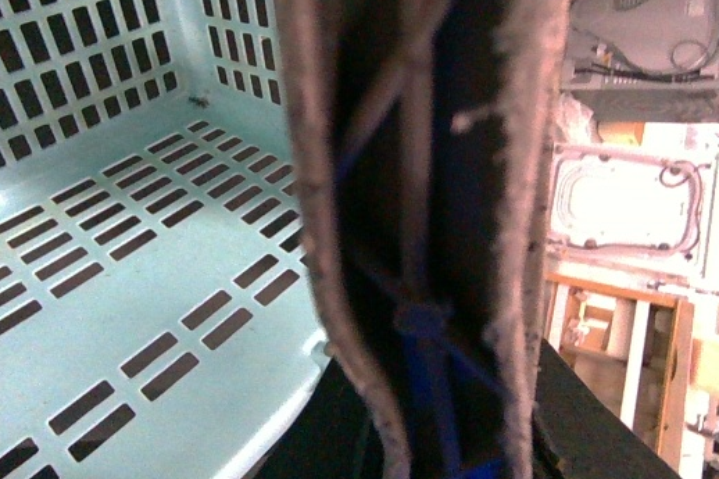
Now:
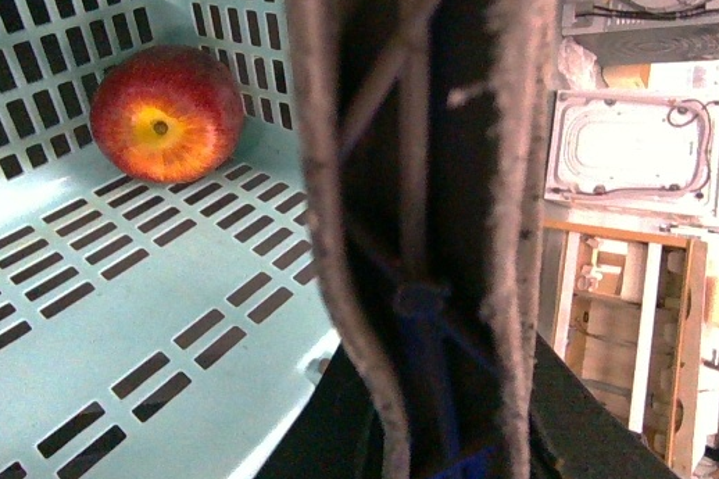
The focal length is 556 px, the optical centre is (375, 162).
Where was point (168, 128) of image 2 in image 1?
moved
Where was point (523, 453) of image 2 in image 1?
on the gripper
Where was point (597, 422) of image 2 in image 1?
on the gripper
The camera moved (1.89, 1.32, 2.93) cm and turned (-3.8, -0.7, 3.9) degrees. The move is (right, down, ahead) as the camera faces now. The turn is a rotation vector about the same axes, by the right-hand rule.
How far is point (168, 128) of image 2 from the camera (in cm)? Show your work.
Match in image 1: it moved, so can't triangulate
Depth ≈ 28.5 cm
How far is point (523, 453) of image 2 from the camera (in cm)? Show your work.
Match in image 1: it moves with the camera, so can't triangulate
Depth ≈ 6.9 cm
